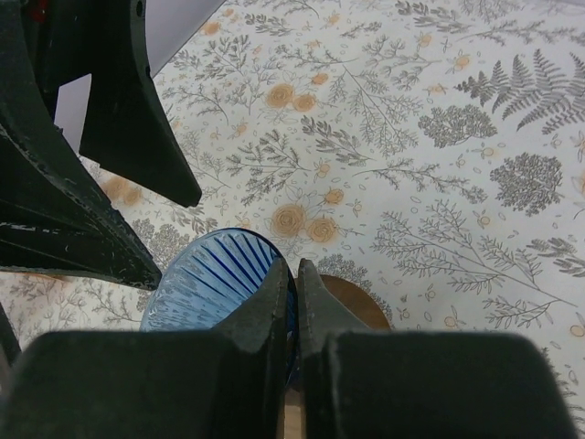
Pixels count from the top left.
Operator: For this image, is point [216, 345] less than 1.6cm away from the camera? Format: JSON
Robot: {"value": false}
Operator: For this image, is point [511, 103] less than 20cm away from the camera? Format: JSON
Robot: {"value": false}
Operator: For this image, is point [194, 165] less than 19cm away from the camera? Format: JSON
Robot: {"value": false}
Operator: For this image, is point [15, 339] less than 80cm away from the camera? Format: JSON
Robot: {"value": true}
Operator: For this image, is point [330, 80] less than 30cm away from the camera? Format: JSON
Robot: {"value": false}
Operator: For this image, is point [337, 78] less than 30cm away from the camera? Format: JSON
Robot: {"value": false}
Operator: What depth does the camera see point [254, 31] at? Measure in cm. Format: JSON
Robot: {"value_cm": 54.2}
